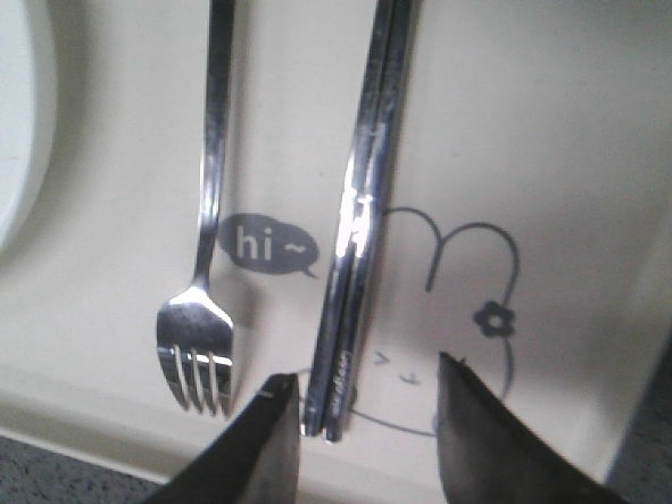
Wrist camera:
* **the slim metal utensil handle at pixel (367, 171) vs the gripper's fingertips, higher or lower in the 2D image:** Higher.
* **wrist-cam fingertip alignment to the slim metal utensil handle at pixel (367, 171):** 0 centimeters left and 4 centimeters up.
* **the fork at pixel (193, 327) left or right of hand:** Left.
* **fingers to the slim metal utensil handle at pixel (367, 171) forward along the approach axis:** 6 centimeters.
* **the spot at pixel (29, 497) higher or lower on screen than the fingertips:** Lower.
